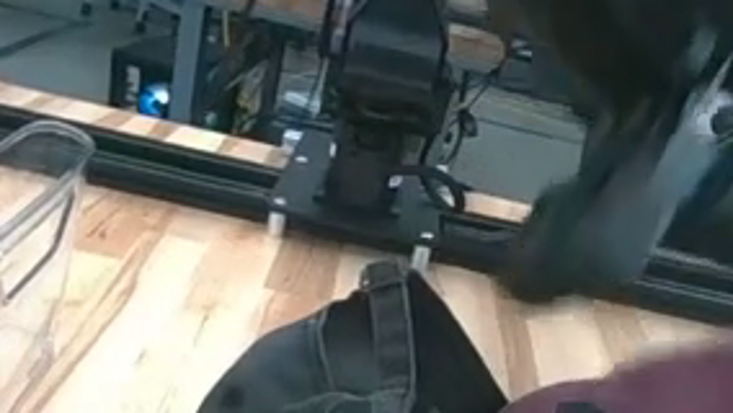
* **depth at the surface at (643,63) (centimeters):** 24.1
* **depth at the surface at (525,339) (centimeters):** 53.5
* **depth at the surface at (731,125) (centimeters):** 24.8
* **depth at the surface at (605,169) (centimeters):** 23.2
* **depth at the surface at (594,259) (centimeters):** 21.2
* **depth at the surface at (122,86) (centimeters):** 256.6
